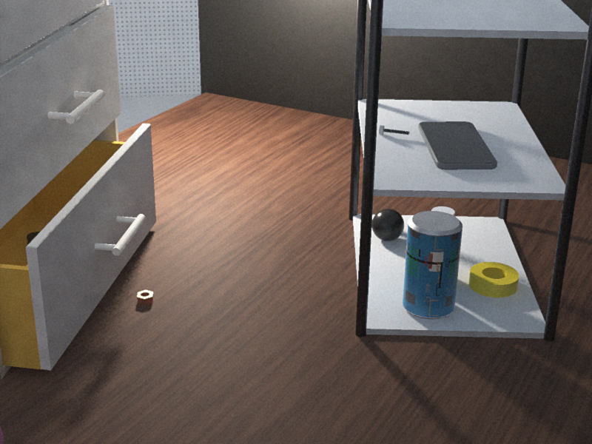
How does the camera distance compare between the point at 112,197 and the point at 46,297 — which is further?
the point at 112,197

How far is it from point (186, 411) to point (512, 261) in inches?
21.24

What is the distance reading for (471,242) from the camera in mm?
1363

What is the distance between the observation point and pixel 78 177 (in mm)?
1385

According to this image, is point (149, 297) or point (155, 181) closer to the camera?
point (149, 297)

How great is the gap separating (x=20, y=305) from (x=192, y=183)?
1.907ft

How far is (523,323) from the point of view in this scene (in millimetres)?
1162

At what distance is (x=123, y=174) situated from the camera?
4.071ft

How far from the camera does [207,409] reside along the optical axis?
1008 mm

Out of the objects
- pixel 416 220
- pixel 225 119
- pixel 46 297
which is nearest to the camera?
pixel 46 297

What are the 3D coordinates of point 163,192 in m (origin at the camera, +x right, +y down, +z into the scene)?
(-0.216, -0.049, 1.534)

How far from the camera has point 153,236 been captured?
1.386 metres

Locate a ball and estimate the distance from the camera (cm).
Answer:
(388, 225), 133.4 cm

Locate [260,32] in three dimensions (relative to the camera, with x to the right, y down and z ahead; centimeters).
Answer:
(-7.1, -38.4, 189.8)

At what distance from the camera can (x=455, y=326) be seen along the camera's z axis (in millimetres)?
1152

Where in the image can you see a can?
(431, 264)

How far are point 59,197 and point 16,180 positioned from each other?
38.4cm

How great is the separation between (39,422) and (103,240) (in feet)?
0.909

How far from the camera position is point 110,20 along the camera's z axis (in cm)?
127.0
